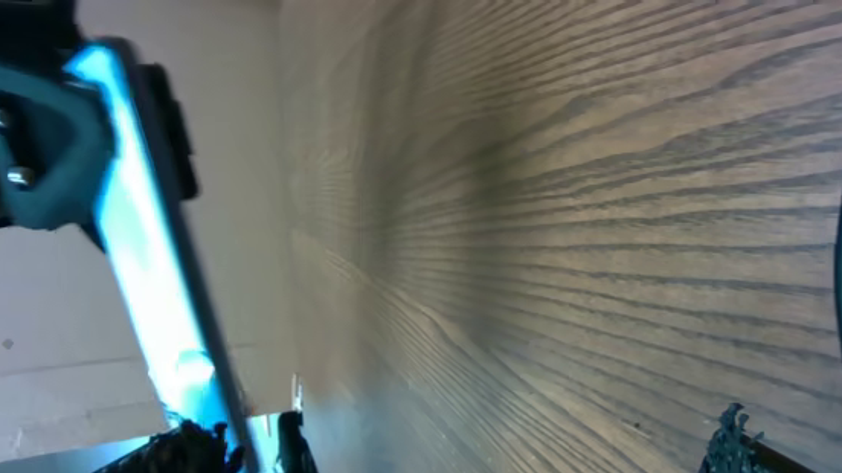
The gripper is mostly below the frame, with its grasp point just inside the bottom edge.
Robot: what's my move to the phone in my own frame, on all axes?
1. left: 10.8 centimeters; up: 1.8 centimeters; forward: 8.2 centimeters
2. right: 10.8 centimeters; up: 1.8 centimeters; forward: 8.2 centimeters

1.

